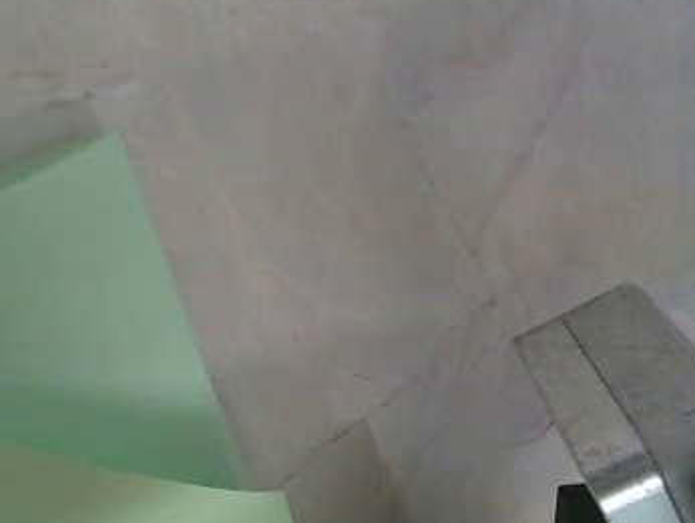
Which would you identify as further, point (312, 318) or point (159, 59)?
point (312, 318)

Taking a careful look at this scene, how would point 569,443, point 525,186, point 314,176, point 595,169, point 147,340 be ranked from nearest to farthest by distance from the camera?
1. point 569,443
2. point 147,340
3. point 314,176
4. point 525,186
5. point 595,169

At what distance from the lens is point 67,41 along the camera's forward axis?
4.60 inches

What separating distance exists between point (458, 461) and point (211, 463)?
8.4cm

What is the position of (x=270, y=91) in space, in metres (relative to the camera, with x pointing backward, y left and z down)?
(-0.147, 0.014, -0.031)

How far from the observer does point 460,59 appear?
192mm

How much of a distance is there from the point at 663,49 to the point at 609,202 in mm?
63

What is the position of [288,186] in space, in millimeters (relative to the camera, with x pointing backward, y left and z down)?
(-152, 11, -14)

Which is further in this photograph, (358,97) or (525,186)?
(525,186)

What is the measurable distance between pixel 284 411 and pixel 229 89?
0.062 metres

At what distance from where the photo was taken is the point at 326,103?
15.8 centimetres

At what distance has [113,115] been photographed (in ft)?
0.404

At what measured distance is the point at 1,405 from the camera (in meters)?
0.111

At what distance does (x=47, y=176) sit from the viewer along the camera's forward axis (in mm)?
116

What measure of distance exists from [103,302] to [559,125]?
15.1 centimetres

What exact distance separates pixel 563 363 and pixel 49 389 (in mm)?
80

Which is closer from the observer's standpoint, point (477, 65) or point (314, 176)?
point (314, 176)

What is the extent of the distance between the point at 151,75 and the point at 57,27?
0.056ft

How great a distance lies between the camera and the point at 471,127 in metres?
0.197

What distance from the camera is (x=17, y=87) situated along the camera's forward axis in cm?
11.2

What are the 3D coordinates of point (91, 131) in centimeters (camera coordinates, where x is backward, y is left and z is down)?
(-12.1, 3.9, -2.0)

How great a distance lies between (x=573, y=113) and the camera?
235 mm

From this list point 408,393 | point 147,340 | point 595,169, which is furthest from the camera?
point 595,169
